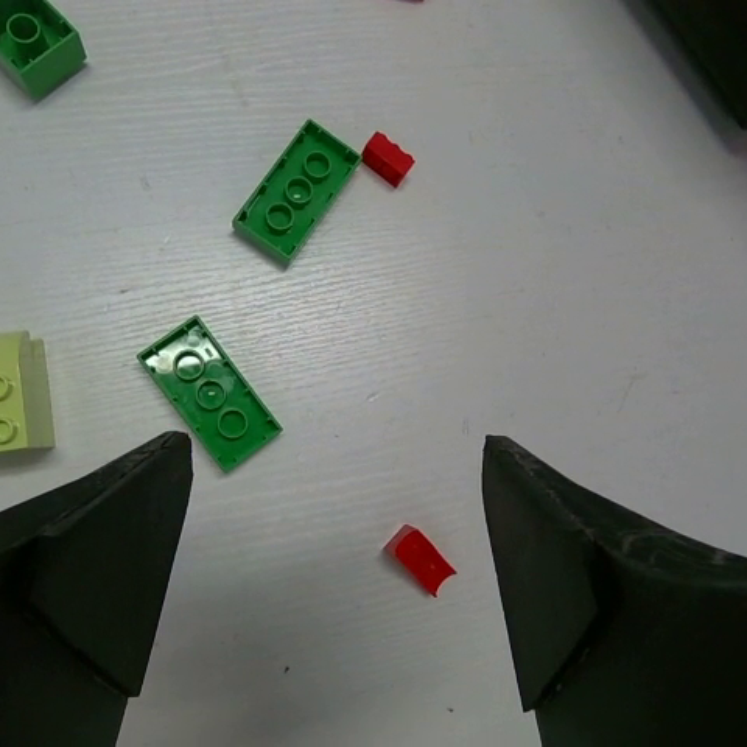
After a horizontal mirror of the image, is the green brick at [27, 35] found to the right or left of the green lego at [296, 193]? Answer: right
Always grabbing the leftmost remaining item in view, which of the green brick at [27, 35] or the small red lego at [386, 159] gets picked second? Answer: the small red lego
